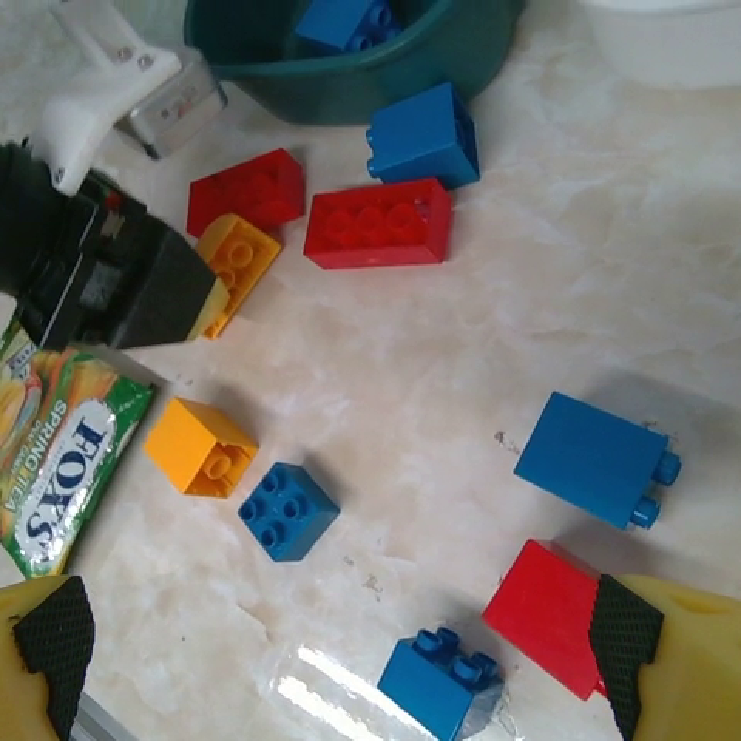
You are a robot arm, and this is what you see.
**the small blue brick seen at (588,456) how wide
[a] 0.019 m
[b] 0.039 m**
b

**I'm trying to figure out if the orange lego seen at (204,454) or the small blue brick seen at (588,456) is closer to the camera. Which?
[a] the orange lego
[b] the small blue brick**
b

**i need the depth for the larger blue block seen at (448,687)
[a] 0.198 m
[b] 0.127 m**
a

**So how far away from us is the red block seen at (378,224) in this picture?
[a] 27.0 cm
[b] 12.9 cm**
a

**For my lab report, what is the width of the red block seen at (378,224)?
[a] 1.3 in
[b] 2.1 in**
a

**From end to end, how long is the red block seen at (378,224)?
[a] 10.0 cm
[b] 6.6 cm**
b

